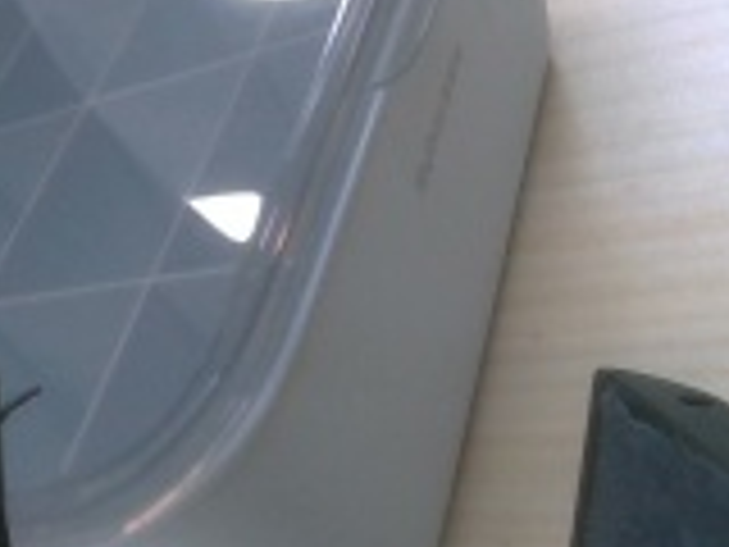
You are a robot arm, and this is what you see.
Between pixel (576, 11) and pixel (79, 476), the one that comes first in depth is pixel (79, 476).
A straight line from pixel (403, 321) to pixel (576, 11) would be 16.6 cm long.
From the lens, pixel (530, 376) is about 23.9 cm away.
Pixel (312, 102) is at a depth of 19.5 cm.
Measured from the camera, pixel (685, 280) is 24.1 cm away.
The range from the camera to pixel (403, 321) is 19.4 cm.
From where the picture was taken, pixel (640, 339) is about 23.4 cm away.
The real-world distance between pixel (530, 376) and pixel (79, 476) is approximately 12.1 cm.
